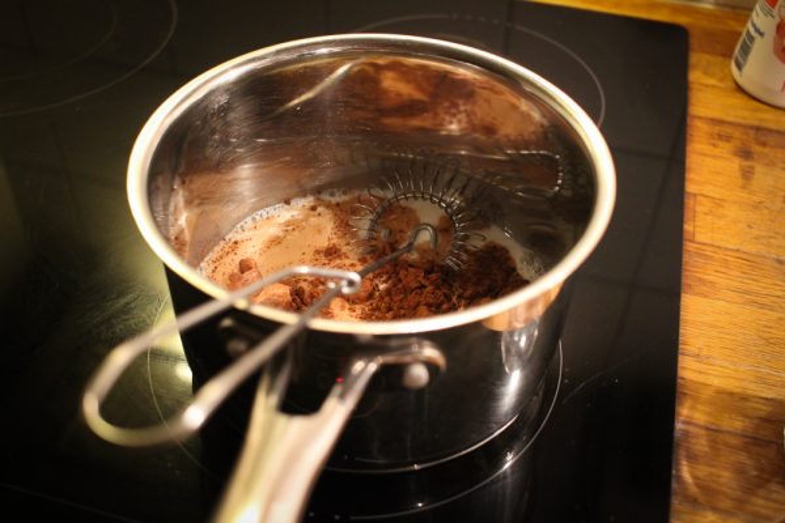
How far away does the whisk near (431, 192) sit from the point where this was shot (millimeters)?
511 mm
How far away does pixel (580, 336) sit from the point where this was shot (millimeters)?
454 mm
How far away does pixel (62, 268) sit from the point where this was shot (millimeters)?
466 mm
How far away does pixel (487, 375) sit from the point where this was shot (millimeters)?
379 mm
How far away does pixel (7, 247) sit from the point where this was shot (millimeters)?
473 mm
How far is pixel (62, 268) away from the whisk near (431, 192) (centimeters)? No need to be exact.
16 cm
